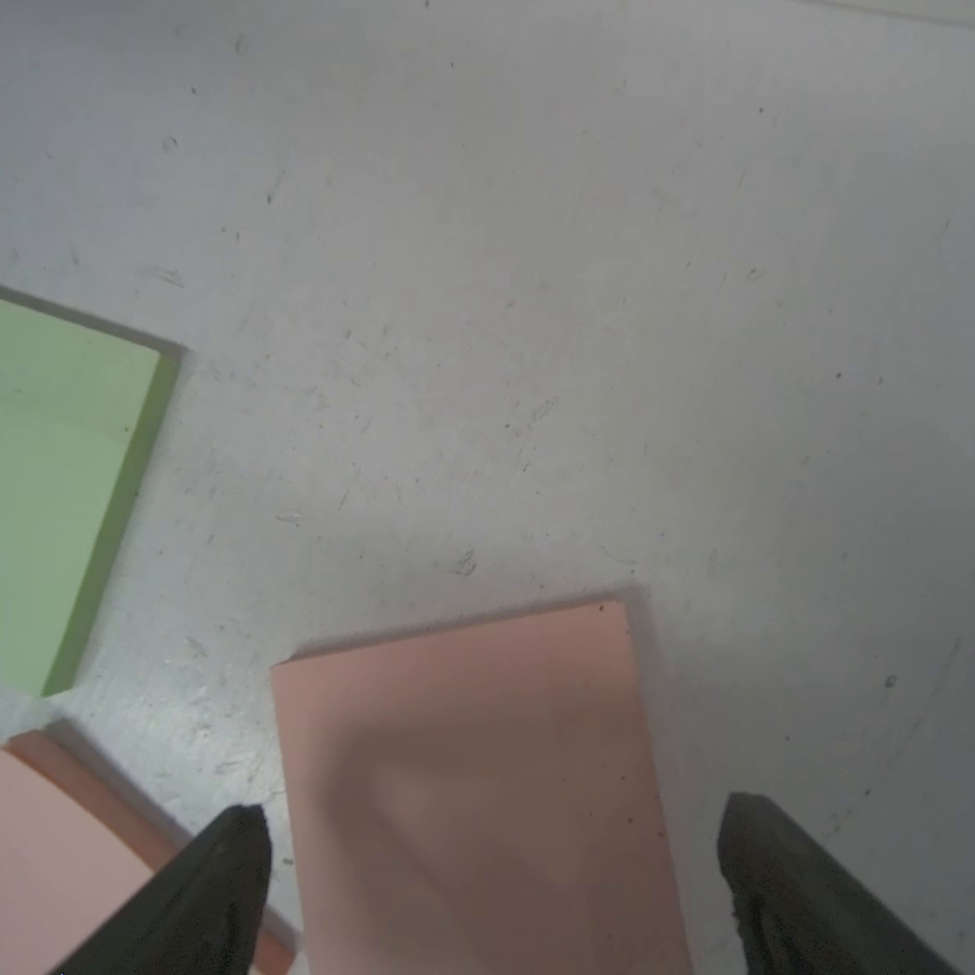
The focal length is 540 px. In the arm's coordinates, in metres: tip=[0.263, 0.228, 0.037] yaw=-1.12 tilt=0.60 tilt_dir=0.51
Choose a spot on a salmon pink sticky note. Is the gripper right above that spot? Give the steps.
Salmon pink sticky note: at (469, 717)
Where the gripper would land: (468, 777)
Gap right in the picture: about 0.000 m
Gap up in the picture: about 0.012 m
Picture right, in the arm's axes = (cos(yaw), sin(yaw)) = (cos(-1.12), sin(-1.12)) = (0.436, -0.900)
Picture up, in the arm's axes = (-sin(yaw), cos(yaw)) = (0.900, 0.436)
Move = gap right * picture right + gap up * picture up = 0.000 * (0.436, -0.900) + 0.012 * (0.900, 0.436) = (0.011, 0.005) m
Target = tip + move = (0.263, 0.228) + (0.011, 0.005) = (0.274, 0.233) m
Length of the move = sqrt(0.011^2 + 0.005^2) = 0.012 m
Lined up (within 0.02 m)? 0.012 < 0.02, so yes
